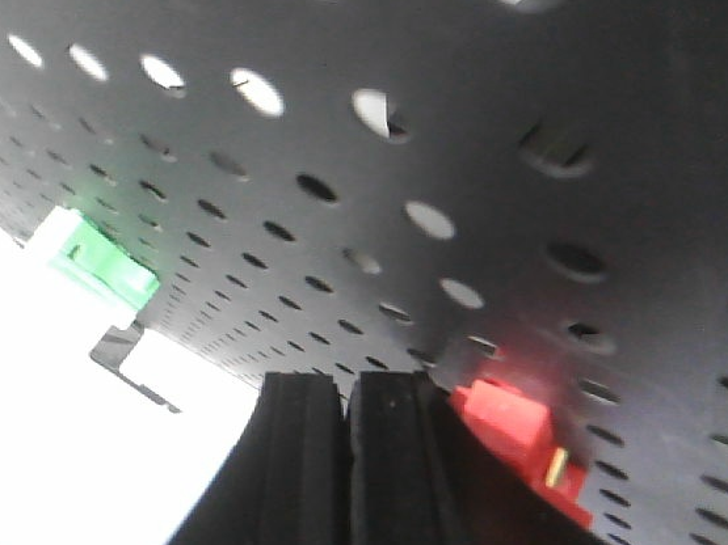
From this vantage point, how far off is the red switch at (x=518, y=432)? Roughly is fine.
Approximately 0.11 m.
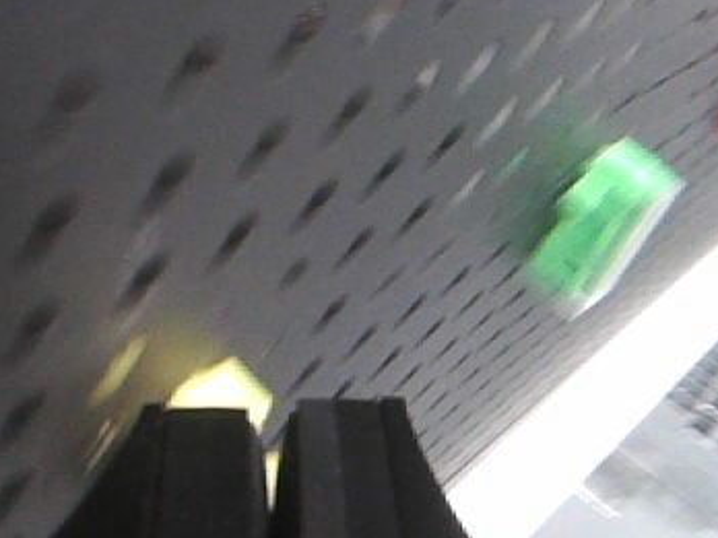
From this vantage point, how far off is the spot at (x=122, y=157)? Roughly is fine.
Approximately 0.12 m.
